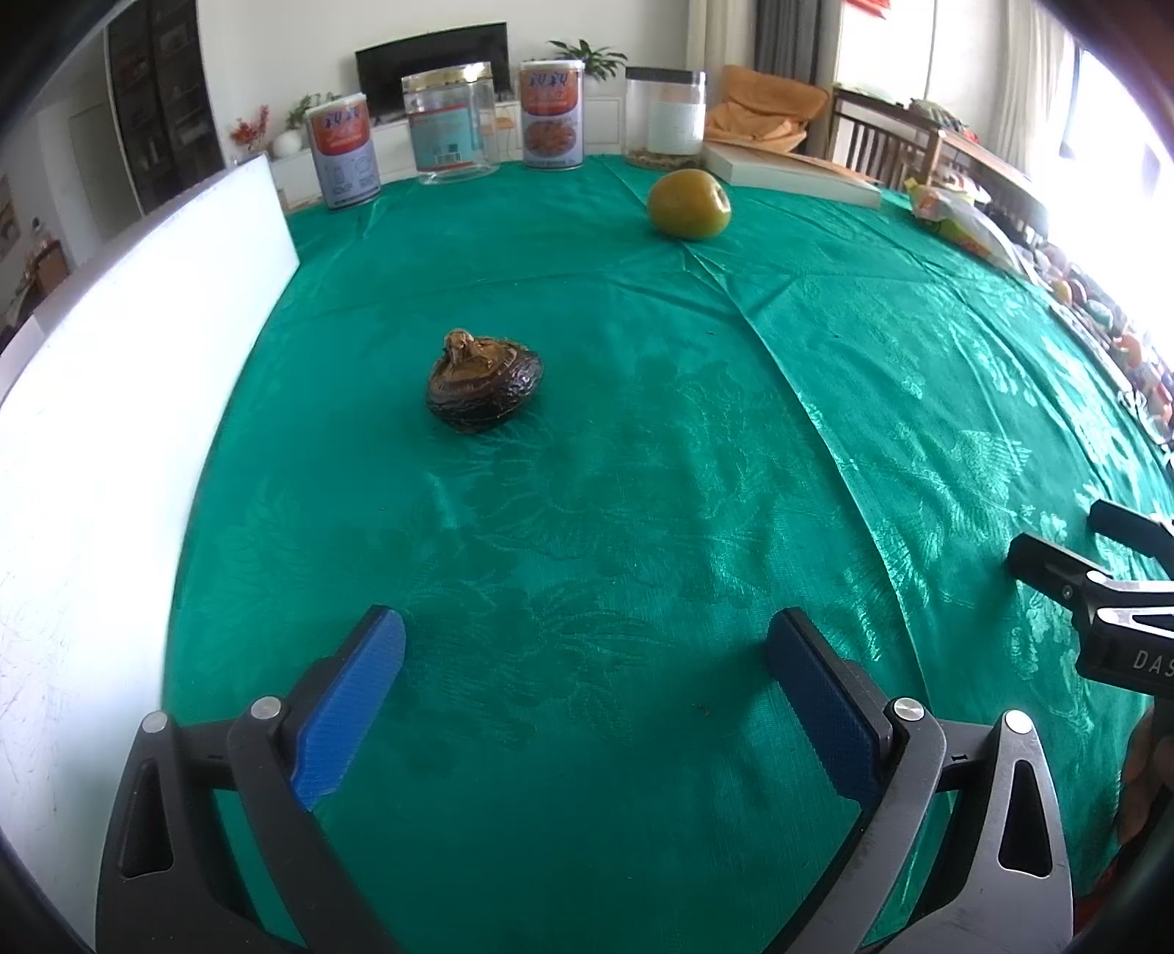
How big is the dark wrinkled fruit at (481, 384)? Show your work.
Physical size ≈ 3.4 cm
Endpoints: (462, 431), (500, 339)
Size in pixels = √((500 - 462)² + (431 - 339)²) = 100 px
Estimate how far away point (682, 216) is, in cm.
23.3
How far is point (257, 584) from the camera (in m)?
0.119
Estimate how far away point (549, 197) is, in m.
0.311
